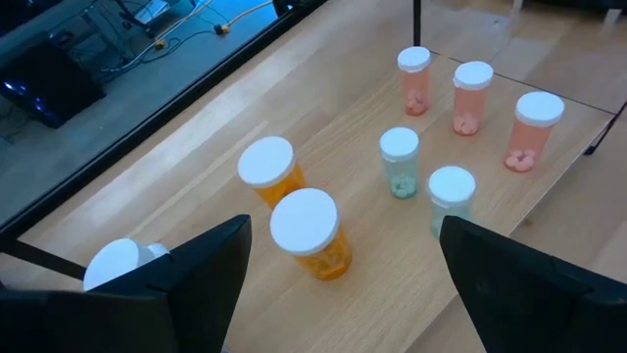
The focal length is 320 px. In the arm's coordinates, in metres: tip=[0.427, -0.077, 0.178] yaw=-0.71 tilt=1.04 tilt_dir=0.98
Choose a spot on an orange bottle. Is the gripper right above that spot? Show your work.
Orange bottle: at (268, 168)
Spot straight below the gripper: (372, 331)
Gap right in the image: about -0.061 m
Gap up in the image: about 0.100 m
Image right, in the arm's axes = (cos(yaw), sin(yaw)) = (cos(-0.71), sin(-0.71)) = (0.758, -0.652)
Image up, in the arm's axes = (-sin(yaw), cos(yaw)) = (0.652, 0.758)
Move = gap right * image right + gap up * image up = -0.061 * (0.758, -0.652) + 0.100 * (0.652, 0.758) = (0.019, 0.116) m
Goal = tip + move = (0.427, -0.077) + (0.019, 0.116) = (0.446, 0.039) m
Length of the move = sqrt(0.019^2 + 0.116^2) = 0.118 m
Lined up (within 0.02 m)? 0.118 >= 0.02, so no
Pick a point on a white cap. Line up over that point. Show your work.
White cap: at (306, 217)
Spot straight below the gripper: (372, 331)
Gap right in the image: about -0.031 m
Gap up in the image: about 0.053 m
Image right, in the arm's axes = (cos(yaw), sin(yaw)) = (cos(-0.71), sin(-0.71)) = (0.758, -0.652)
Image up, in the arm's axes = (-sin(yaw), cos(yaw)) = (0.652, 0.758)
Move = gap right * image right + gap up * image up = -0.031 * (0.758, -0.652) + 0.053 * (0.652, 0.758) = (0.011, 0.060) m
Goal = tip + move = (0.427, -0.077) + (0.011, 0.060) = (0.438, -0.017) m
Length of the move = sqrt(0.011^2 + 0.060^2) = 0.061 m
Lined up to begin with (within 0.02 m)? 0.061 >= 0.02, so no
